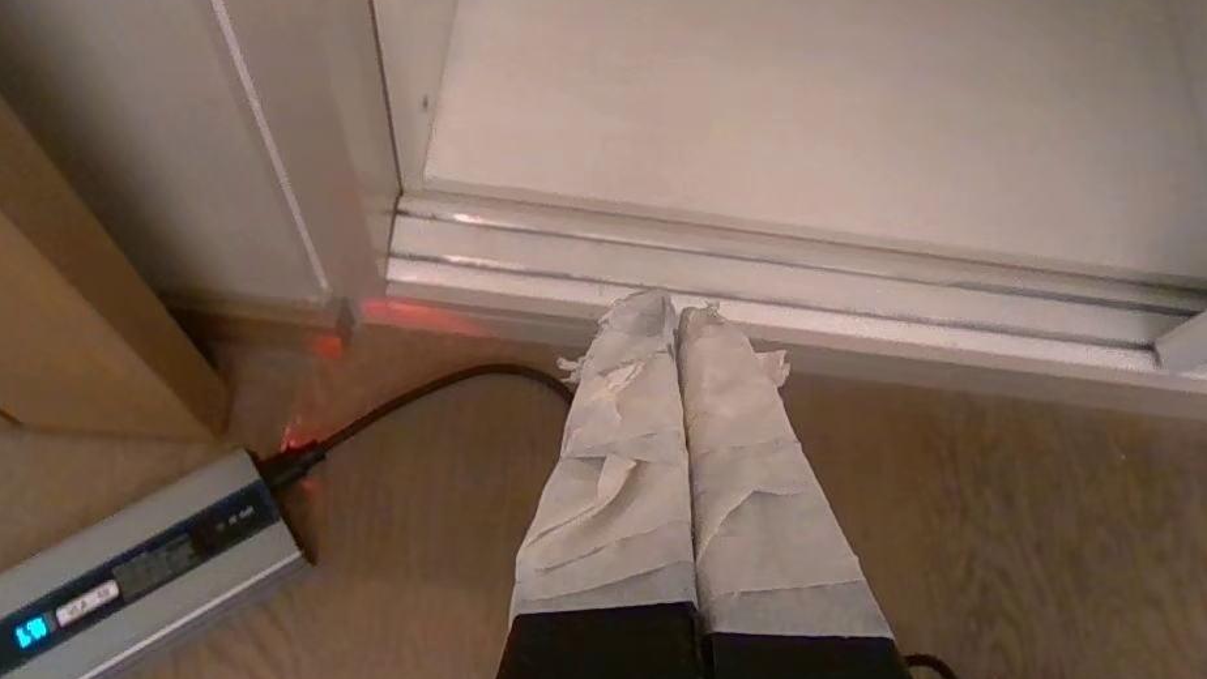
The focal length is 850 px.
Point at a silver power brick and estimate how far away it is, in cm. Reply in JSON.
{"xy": [126, 577], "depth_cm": 60.5}
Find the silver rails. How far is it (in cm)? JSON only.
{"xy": [792, 282], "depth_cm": 74.2}
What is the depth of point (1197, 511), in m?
0.778
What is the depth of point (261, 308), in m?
0.690
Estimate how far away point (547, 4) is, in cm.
82.4
